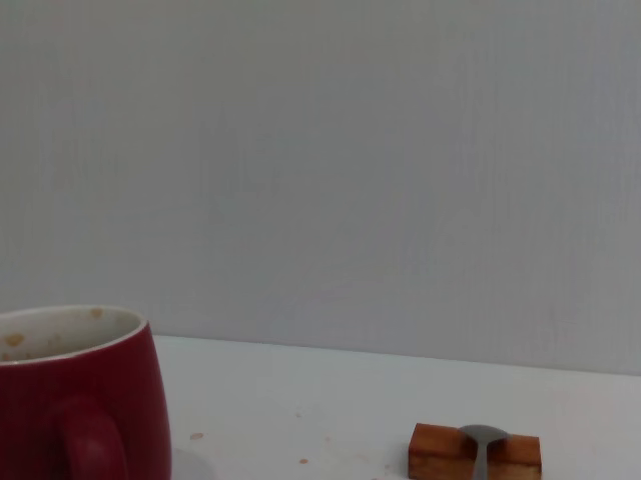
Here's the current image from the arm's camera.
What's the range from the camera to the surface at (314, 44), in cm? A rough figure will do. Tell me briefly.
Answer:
Looking through the camera, the surface at (314, 44) is about 43 centimetres away.
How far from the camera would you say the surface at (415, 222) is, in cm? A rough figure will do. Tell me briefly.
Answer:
The depth of the surface at (415, 222) is 44 centimetres.
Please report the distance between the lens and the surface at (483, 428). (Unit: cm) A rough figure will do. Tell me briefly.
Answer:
The distance between the lens and the surface at (483, 428) is 30 centimetres.
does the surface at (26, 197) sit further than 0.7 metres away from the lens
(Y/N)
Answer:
N
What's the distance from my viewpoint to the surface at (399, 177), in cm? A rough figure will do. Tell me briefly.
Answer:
The distance between the lens and the surface at (399, 177) is 44 centimetres.
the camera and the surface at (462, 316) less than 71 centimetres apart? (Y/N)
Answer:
Y
